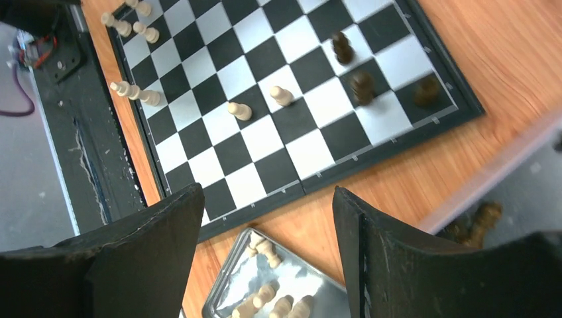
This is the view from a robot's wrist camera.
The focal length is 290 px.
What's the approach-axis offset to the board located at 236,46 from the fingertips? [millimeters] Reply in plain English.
Projected onto the approach axis, the distance from the fingertips to the board located at 236,46 comes to 198 mm.
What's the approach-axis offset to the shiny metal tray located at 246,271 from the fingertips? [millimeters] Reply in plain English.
Projected onto the approach axis, the distance from the fingertips to the shiny metal tray located at 246,271 comes to 17 mm.
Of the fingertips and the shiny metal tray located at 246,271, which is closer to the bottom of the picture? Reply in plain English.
The shiny metal tray located at 246,271 is nearer the bottom of the picture than the fingertips.
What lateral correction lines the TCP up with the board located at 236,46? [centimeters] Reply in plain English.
The lateral offset of the board located at 236,46 from the gripper fingertips is 3.8 cm left.
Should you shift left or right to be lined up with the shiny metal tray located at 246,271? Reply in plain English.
With respect to the fingers, the shiny metal tray located at 246,271 is located on the left.
